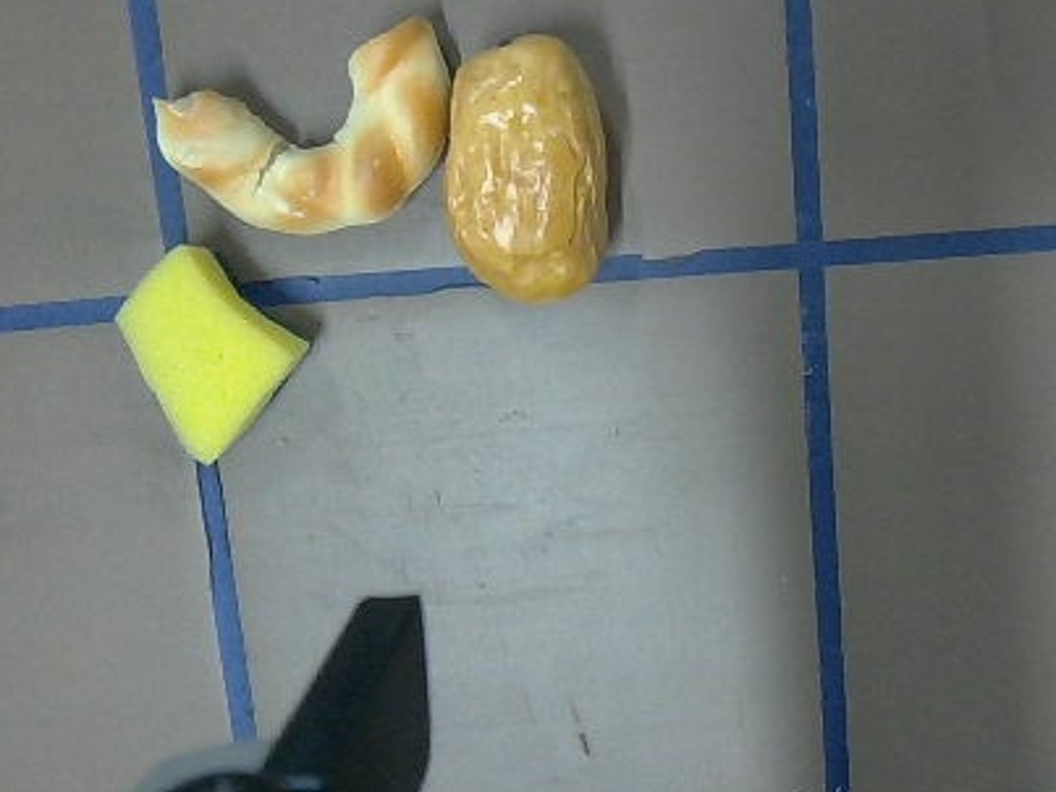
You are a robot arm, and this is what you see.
Distance, the curved croissant at pixel (328, 187) to the brown bread roll at pixel (528, 166)? Roughly is fine.
Answer:
8 centimetres
What would you say the width of the yellow sponge wedge is? Roughly is fine.
Answer:
6 centimetres
Find the depth of the brown bread roll. Roughly is fine.
Answer:
40 centimetres
The curved croissant — depth? Roughly is fine.
Answer:
42 centimetres
